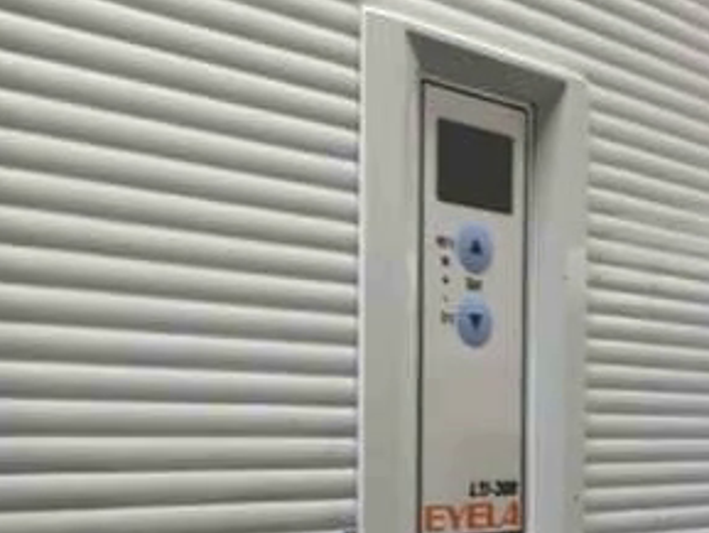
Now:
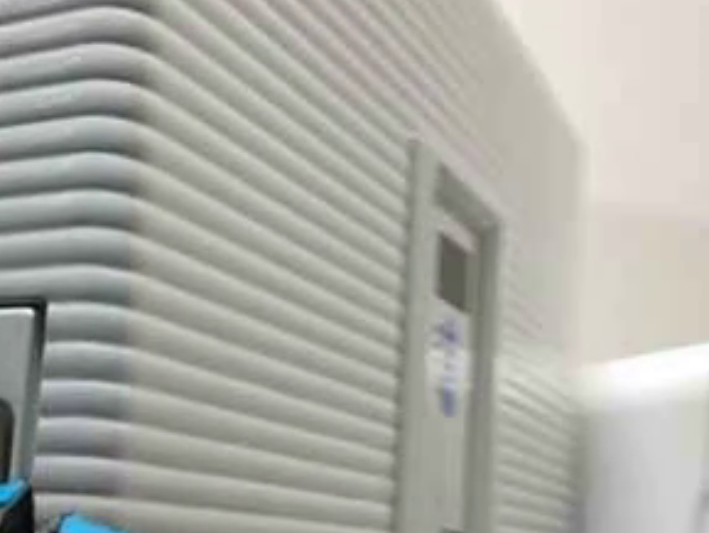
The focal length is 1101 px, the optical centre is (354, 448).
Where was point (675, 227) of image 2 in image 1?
out of view
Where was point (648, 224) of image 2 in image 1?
out of view
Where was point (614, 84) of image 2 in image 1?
out of view
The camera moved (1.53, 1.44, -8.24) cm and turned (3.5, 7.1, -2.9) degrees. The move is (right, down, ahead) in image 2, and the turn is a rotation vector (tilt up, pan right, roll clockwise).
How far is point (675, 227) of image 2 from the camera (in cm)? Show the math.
Same point in image 1: out of view, so can't triangulate
Depth ≈ 77.2 cm
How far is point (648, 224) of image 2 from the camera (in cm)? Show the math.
Same point in image 1: out of view, so can't triangulate
Depth ≈ 76.4 cm
